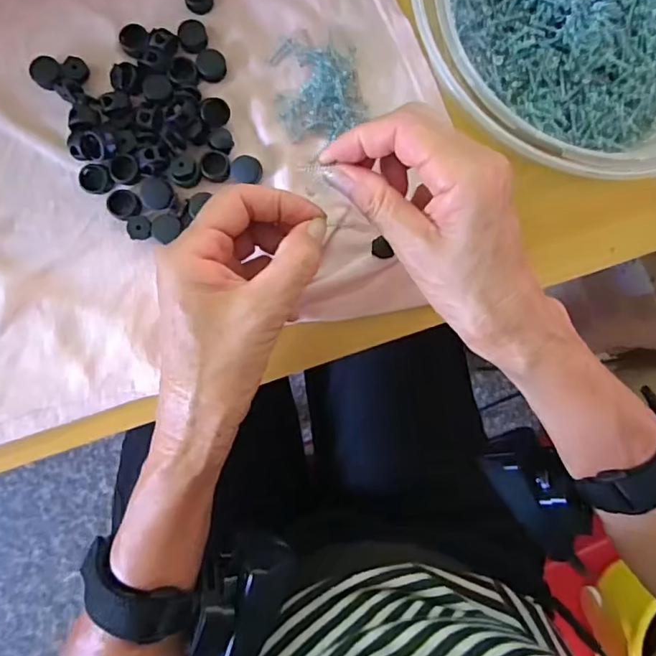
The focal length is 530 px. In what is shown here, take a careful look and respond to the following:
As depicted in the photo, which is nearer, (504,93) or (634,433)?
(634,433)

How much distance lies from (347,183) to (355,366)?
0.192m

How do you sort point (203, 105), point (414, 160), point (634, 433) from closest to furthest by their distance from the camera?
point (414, 160) < point (634, 433) < point (203, 105)

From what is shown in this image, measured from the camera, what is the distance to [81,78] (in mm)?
290

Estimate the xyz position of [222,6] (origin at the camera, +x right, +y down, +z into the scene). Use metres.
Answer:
(-0.064, -0.197, 0.299)

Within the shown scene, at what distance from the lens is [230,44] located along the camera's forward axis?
0.986ft

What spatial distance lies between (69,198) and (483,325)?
24.1 centimetres

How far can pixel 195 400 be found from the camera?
0.232 meters

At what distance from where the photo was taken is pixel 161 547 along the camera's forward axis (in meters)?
0.255

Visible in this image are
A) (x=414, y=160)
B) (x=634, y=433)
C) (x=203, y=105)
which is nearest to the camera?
(x=414, y=160)

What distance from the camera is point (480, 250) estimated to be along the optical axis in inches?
8.83

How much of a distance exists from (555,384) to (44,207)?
29.0cm

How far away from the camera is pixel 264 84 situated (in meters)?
0.303

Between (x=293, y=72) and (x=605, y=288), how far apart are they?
513 mm

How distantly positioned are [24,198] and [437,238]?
23.7 centimetres

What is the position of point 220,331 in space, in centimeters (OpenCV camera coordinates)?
(-4.7, 0.0, 23.1)

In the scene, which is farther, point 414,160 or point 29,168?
point 29,168

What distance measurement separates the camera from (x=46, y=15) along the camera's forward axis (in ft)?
0.956

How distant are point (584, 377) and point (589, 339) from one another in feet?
1.915

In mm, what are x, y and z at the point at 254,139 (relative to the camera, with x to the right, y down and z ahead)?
(-44, -115, 304)

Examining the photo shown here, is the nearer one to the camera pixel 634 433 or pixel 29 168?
pixel 634 433

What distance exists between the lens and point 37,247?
297 millimetres

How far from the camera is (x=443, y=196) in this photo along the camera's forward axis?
226mm
